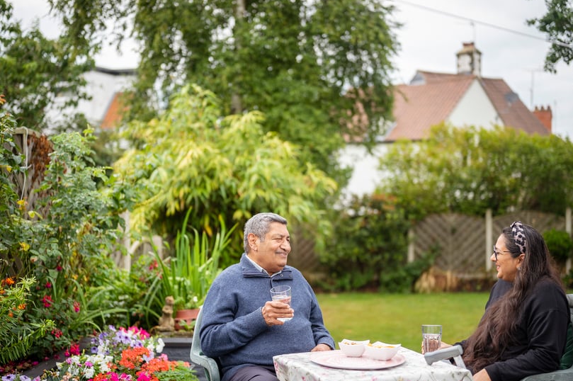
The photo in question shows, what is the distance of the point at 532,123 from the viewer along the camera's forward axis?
9730 millimetres

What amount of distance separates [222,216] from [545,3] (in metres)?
3.40

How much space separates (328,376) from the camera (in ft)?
7.27

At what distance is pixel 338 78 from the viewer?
12.1 m

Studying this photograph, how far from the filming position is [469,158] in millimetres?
12180

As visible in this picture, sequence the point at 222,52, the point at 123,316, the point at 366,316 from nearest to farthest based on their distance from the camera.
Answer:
the point at 123,316 → the point at 366,316 → the point at 222,52

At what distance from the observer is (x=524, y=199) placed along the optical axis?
37.3 feet

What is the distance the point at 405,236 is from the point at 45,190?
8.76 meters

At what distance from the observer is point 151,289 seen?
4.78m

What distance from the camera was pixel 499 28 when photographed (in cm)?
648

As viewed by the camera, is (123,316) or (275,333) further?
(123,316)

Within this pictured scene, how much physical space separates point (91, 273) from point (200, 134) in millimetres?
2633

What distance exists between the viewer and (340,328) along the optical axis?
27.2 feet

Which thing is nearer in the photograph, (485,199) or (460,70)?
(485,199)

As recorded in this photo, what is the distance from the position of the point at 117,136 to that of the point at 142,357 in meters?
8.73

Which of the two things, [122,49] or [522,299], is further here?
[122,49]

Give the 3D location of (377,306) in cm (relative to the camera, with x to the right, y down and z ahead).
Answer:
(139, 178, 1016)

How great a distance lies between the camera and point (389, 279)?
38.7ft

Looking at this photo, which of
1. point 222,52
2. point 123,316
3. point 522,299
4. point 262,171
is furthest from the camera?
point 222,52

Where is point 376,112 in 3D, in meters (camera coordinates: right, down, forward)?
(1.72, -1.49, 12.67)

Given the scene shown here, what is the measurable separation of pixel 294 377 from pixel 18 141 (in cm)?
245

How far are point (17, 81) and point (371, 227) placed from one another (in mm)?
6651

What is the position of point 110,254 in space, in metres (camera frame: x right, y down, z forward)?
(-1.47, 0.53, 5.51)
